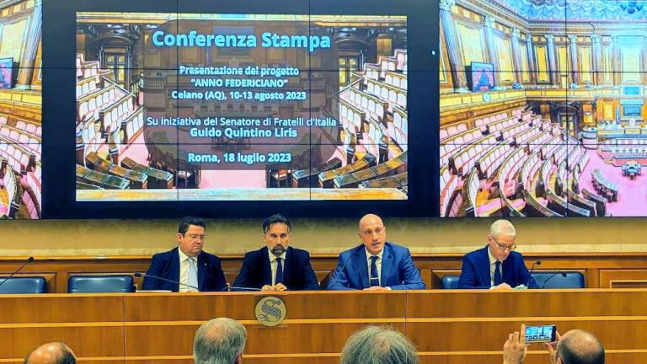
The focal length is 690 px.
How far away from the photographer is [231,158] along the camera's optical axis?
15.6 feet

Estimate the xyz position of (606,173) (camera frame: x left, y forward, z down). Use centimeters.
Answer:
(-205, 497, -6)

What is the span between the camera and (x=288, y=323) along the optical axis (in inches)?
134

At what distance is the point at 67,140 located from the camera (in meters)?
4.66

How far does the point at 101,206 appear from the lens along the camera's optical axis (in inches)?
186

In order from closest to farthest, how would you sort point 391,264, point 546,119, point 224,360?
1. point 224,360
2. point 391,264
3. point 546,119

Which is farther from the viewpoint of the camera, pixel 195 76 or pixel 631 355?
pixel 195 76

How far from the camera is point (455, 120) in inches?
192

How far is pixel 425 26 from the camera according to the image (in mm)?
4852

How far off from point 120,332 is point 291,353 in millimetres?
837

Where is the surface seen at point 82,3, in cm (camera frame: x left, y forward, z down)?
(165, 468, -122)

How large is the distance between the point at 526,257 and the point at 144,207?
277cm

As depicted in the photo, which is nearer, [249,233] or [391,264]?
[391,264]

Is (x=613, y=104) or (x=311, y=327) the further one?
(x=613, y=104)

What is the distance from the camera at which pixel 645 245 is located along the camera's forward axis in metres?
5.21

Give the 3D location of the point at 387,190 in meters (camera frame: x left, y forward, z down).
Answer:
(-0.45, 4.84, 0.06)

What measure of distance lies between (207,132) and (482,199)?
1994mm

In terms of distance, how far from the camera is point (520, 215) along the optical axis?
490cm

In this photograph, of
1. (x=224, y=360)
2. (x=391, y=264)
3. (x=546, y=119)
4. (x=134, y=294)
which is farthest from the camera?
(x=546, y=119)

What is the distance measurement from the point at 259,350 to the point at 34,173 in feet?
7.49

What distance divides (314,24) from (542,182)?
6.50 feet

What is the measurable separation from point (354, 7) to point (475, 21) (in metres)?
0.88

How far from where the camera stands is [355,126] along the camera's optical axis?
15.8 feet
